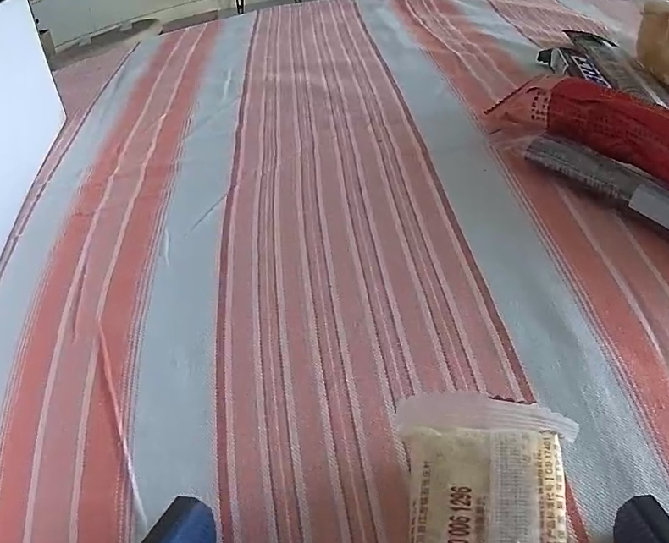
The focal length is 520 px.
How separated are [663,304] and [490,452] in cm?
8.7

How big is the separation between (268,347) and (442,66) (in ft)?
0.69

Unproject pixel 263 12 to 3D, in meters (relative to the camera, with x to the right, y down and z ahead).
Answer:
(-0.068, -0.231, 0.419)

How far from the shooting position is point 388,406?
129mm

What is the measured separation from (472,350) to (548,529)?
0.06 m

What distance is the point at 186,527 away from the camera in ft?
0.31

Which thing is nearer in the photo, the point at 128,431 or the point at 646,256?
the point at 128,431

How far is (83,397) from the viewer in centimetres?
14.4

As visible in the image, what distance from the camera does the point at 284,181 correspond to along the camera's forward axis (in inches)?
8.23

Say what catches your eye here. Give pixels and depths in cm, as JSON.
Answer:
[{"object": "striped tablecloth", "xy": [320, 201], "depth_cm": 19.5}]

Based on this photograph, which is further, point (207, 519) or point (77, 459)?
point (77, 459)

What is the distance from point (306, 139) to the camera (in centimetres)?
23.1

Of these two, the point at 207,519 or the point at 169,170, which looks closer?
the point at 207,519

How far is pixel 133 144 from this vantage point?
259mm

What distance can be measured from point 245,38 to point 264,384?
31.1 centimetres

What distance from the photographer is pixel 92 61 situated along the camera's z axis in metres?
0.41

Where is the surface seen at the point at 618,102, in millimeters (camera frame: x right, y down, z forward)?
(104, -69, 171)

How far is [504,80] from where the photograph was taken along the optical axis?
0.867ft
